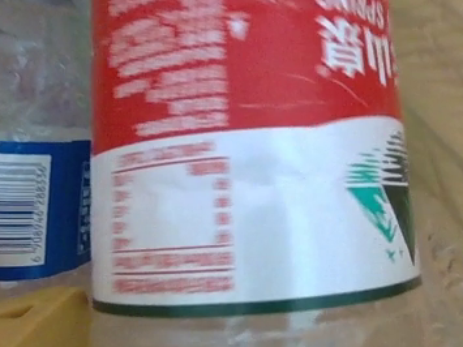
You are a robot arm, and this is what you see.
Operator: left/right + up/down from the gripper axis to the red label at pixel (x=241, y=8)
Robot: 0.3 inches left and 2.0 inches up.
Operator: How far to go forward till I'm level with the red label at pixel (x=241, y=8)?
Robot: 0.6 inches.
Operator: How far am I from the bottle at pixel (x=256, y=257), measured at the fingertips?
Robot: 0.7 inches.
